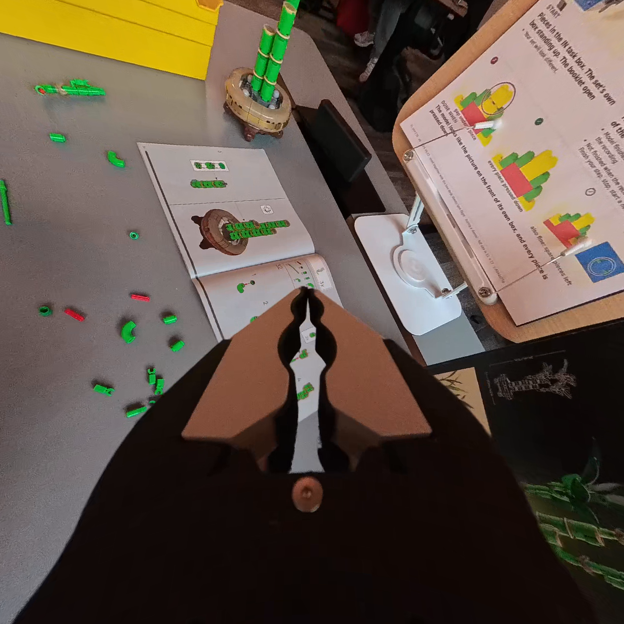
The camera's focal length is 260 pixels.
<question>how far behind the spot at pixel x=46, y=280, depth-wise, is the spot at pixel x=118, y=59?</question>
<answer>12 cm</answer>
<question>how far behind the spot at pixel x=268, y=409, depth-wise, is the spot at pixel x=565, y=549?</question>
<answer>11 cm</answer>
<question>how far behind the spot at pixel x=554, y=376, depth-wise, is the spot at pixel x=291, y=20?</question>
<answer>10 cm</answer>
